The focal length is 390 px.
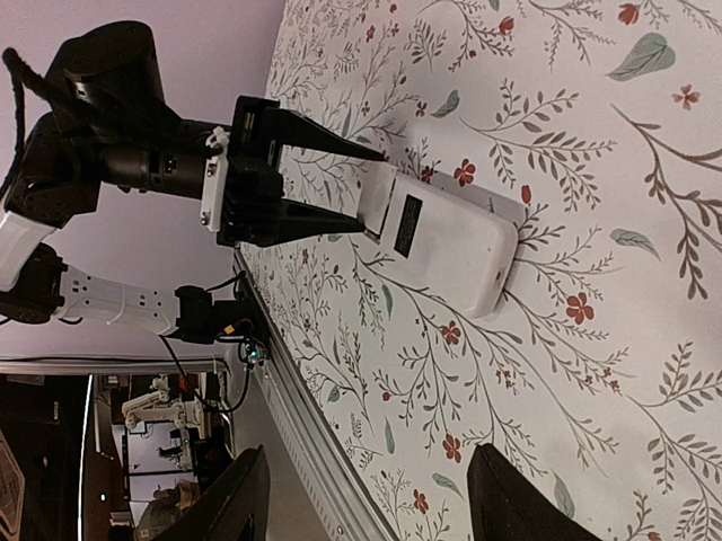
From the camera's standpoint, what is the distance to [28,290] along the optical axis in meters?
0.338

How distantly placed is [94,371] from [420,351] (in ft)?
2.742

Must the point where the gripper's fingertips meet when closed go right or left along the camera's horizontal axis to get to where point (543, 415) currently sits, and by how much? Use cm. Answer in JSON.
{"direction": "right", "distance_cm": 8.7}

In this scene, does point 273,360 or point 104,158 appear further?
point 273,360

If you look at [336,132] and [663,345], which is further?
[336,132]

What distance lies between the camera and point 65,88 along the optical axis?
16.2 cm

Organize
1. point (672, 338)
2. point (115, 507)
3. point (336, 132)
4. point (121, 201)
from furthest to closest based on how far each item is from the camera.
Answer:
point (115, 507) > point (121, 201) > point (336, 132) > point (672, 338)

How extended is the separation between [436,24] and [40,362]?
39.06 inches

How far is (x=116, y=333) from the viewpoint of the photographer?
743 millimetres

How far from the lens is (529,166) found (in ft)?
0.578

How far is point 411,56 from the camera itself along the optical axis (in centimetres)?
26.2

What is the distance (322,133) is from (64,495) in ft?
16.583

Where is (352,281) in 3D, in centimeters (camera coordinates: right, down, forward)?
(-0.9, 1.1, 33.7)

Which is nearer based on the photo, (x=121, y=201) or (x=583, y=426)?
(x=583, y=426)

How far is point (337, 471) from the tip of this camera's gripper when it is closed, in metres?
0.310

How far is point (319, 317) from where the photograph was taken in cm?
39.9

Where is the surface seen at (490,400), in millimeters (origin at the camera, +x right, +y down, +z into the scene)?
(70, 73, 197)

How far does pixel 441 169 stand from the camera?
236mm

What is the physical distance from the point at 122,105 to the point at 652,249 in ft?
0.905

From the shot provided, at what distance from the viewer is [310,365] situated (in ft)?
1.379

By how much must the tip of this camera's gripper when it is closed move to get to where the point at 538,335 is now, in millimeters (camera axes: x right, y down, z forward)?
(84, -20, 78)

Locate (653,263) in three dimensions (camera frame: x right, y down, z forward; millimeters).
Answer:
(114, -2, 121)

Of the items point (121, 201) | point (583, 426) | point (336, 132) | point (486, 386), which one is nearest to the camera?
point (583, 426)

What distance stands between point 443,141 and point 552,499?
0.712 feet

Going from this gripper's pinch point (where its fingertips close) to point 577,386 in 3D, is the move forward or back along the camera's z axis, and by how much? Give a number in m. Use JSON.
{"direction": "forward", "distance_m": 0.057}

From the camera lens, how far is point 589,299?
14.8 cm

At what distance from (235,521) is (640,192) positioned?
17.5 centimetres
